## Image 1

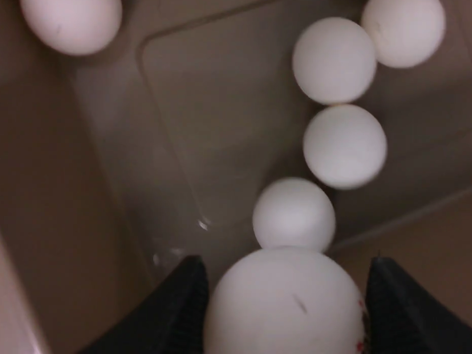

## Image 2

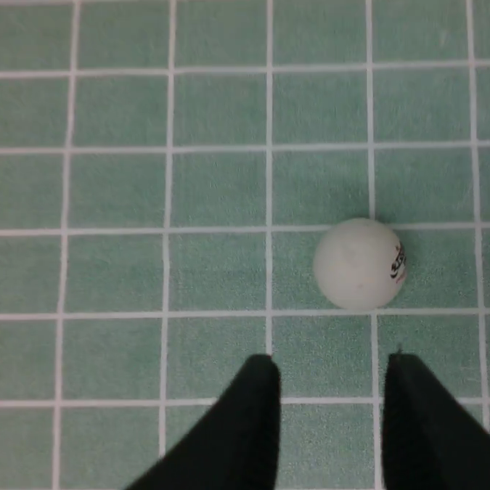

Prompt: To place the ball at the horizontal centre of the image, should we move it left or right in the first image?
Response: Left.

